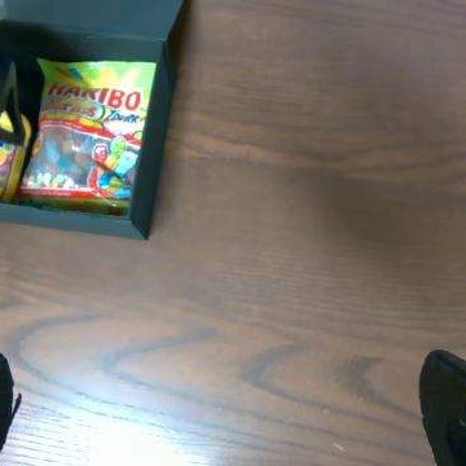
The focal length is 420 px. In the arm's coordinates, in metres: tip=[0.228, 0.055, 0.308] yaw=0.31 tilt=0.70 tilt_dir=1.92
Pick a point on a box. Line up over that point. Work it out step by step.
Box: pixel (53, 30)
Going straight down, the gripper lands at: (220, 358)
Gap right in the image ≈ -0.161 m
Gap up in the image ≈ 0.303 m
Image right, in the arm's axes = (cos(yaw), sin(yaw)) = (cos(0.31), sin(0.31)) = (0.952, 0.305)
Image up, in the arm's axes = (-sin(yaw), cos(yaw)) = (-0.305, 0.952)
Move = gap right · image right + gap up · image up = -0.161 · (0.952, 0.305) + 0.303 · (-0.305, 0.952) = (-0.246, 0.239) m
Target = tip + move = (0.228, 0.055) + (-0.246, 0.239) = (-0.018, 0.294) m
Length of the move = √((-0.246)² + 0.239²) = 0.343 m
Lined up before moving (within 0.02 m)? 0.343 ≥ 0.02, so no
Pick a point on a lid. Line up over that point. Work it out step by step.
Lid: pixel (143, 21)
Going straight down, the gripper lands at: (220, 358)
Gap right in the image ≈ -0.078 m
Gap up in the image ≈ 0.318 m
Image right, in the arm's axes = (cos(yaw), sin(yaw)) = (cos(0.31), sin(0.31)) = (0.952, 0.305)
Image up, in the arm's axes = (-sin(yaw), cos(yaw)) = (-0.305, 0.952)
Move = gap right · image right + gap up · image up = -0.078 · (0.952, 0.305) + 0.318 · (-0.305, 0.952) = (-0.171, 0.279) m
Target = tip + move = (0.228, 0.055) + (-0.171, 0.279) = (0.057, 0.334) m
Length of the move = √((-0.171)² + 0.279²) = 0.327 m
Lined up before moving (within 0.02 m)? 0.327 ≥ 0.02, so no
